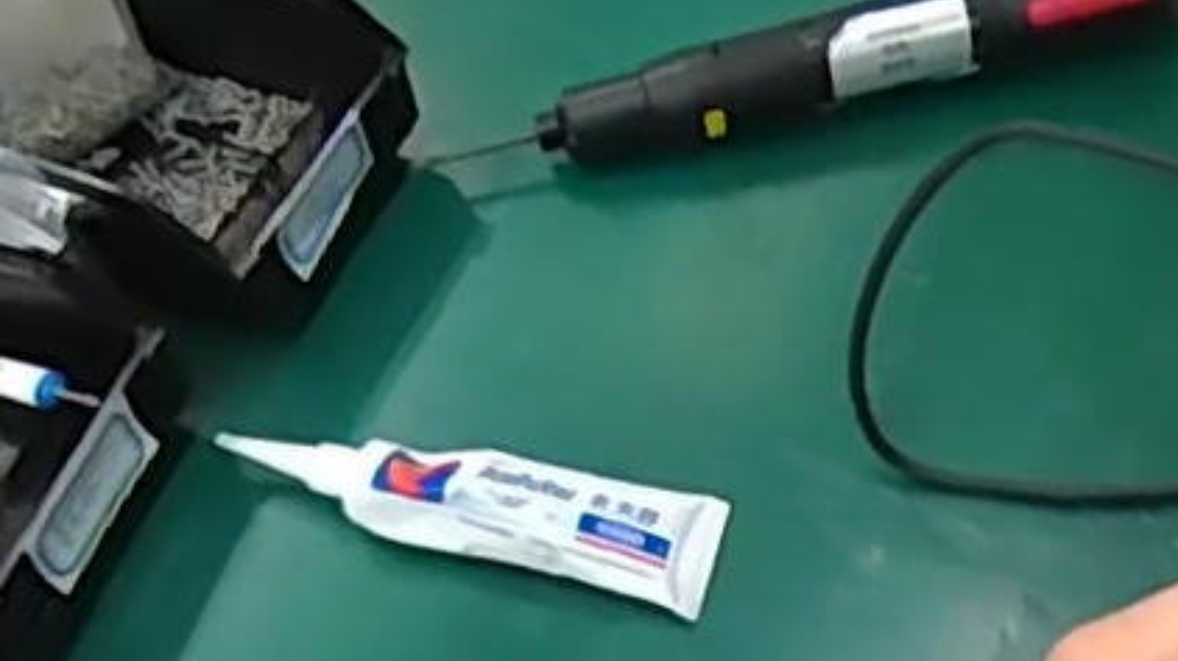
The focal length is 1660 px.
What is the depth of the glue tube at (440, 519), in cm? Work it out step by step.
Endpoints: (216, 433), (715, 568)
Real span ~ 15.4 cm
Span in pixels = sqrt((715 - 216)**2 + (568 - 433)**2) = 517 px
Distance = focal length * real span / span in pixels = 1660 * 15.4 / 517 = 49.4 cm
